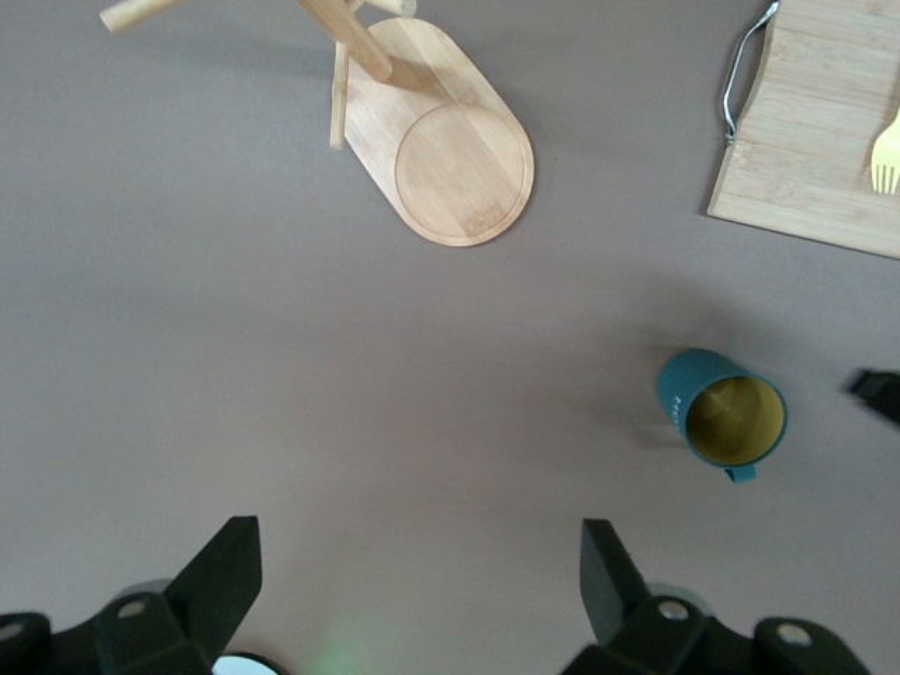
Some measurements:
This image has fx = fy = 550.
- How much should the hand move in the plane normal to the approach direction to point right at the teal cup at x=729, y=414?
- 10.5 inches to the right, 1.3 inches down
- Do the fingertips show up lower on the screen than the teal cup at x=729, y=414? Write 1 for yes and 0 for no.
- 1
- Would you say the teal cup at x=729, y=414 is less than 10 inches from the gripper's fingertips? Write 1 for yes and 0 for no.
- 0
